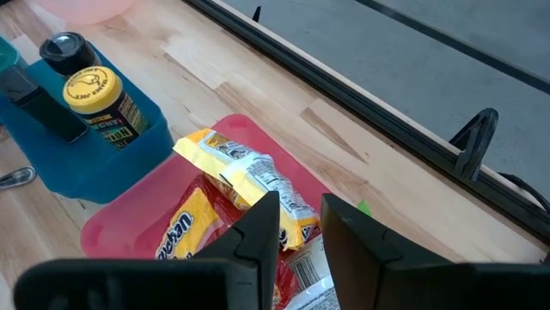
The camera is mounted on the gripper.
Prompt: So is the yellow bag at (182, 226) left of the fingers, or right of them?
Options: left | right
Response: left

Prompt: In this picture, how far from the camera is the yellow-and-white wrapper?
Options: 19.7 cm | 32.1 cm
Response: 19.7 cm

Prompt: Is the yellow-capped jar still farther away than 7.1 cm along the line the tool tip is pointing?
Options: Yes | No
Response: Yes

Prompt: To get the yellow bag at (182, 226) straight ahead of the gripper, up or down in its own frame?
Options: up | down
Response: down

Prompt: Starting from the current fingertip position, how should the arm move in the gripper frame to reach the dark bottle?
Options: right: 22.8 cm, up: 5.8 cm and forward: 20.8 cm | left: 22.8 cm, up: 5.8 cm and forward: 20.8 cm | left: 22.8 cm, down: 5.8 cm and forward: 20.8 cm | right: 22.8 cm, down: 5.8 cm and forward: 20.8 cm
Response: left: 22.8 cm, up: 5.8 cm and forward: 20.8 cm

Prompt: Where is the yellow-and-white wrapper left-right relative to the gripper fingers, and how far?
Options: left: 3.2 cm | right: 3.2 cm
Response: left: 3.2 cm

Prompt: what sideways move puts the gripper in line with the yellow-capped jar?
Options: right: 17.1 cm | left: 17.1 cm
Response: left: 17.1 cm

